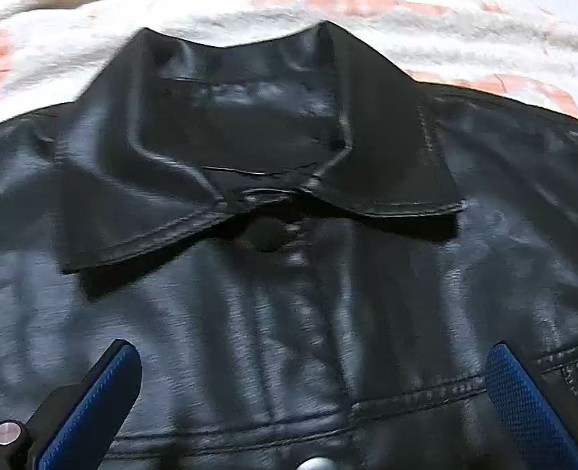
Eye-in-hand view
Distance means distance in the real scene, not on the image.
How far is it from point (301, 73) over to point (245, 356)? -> 170 mm.
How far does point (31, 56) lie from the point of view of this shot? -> 245 mm.
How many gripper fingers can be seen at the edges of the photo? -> Two
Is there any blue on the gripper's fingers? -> Yes
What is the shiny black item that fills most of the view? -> A leather-look jacket
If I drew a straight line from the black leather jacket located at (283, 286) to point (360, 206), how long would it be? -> 49 mm.
